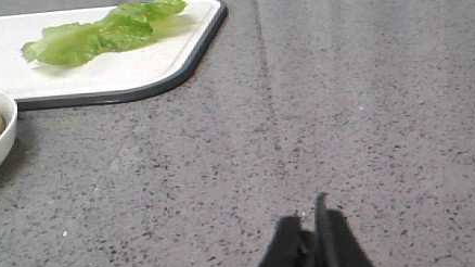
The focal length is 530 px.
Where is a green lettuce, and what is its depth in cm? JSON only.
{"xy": [105, 30], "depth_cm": 47.8}
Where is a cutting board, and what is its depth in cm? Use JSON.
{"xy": [123, 73], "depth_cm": 42.2}
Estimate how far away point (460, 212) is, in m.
0.242
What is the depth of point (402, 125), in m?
0.316
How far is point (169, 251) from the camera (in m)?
0.240
